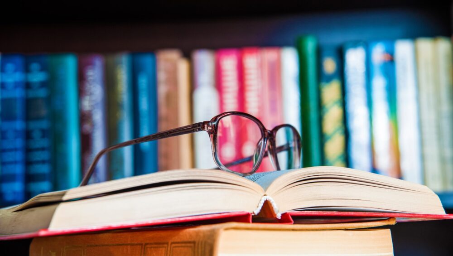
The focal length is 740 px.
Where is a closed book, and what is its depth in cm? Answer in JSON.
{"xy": [428, 112], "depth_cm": 75.5}
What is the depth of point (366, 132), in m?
0.752
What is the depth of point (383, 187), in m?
0.462
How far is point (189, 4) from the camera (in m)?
0.827
